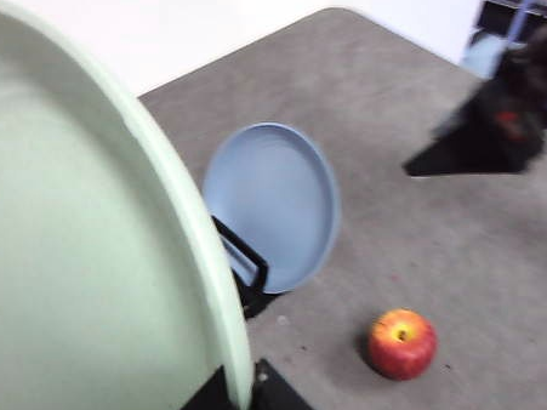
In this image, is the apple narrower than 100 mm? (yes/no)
yes

